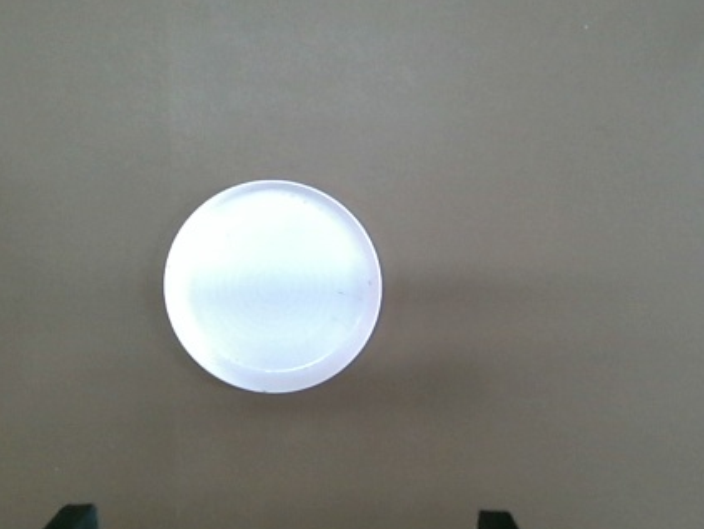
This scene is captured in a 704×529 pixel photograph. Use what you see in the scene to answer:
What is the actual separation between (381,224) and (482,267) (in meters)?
0.099

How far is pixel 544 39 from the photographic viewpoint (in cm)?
55.1

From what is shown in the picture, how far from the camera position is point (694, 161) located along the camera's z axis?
0.575m

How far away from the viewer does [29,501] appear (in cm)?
58.5

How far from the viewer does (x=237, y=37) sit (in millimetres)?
537

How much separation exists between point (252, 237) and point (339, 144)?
109 mm

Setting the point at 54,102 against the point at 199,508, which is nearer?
the point at 54,102

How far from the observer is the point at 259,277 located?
0.565 metres

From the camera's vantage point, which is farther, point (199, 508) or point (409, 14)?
point (199, 508)

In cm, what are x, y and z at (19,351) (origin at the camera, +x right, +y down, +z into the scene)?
(-29.8, 7.8, 56.4)

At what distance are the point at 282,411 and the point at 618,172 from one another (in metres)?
0.366

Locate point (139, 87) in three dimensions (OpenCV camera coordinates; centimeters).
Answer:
(-17.7, -14.7, 53.8)

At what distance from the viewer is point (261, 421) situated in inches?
23.12

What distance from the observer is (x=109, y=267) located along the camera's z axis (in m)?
0.559

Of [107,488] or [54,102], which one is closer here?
[54,102]

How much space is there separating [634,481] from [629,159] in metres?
0.306

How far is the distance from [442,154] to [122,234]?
11.21 inches

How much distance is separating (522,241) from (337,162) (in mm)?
177

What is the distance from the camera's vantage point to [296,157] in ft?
1.818

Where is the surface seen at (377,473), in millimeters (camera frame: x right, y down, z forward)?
(24, 197, 601)

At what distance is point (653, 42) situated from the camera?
0.557 meters
